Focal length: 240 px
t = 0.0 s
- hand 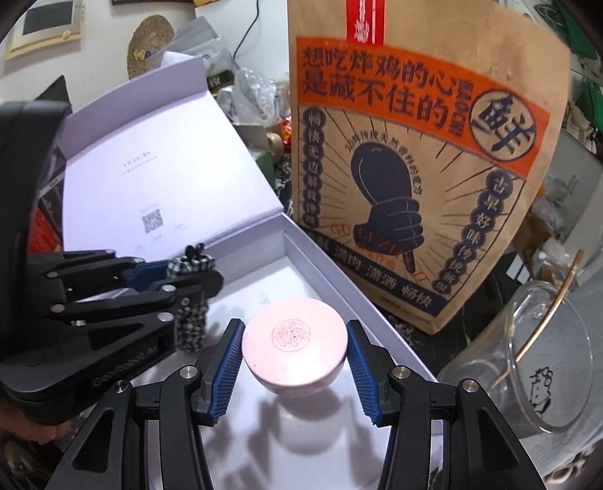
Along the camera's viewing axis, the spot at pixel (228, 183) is 211 millimetres out.
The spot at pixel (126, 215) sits 183 millimetres from the camera.
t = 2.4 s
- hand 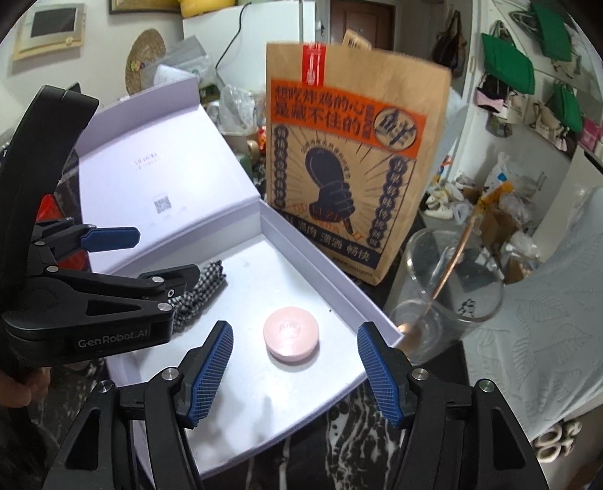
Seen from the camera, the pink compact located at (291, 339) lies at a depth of 198 millimetres.
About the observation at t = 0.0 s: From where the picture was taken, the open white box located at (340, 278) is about 168 millimetres away.
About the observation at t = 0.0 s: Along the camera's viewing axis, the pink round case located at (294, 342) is 101 millimetres out.
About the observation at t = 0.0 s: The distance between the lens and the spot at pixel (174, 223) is 188 millimetres.
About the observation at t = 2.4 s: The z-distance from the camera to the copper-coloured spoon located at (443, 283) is 182 millimetres.
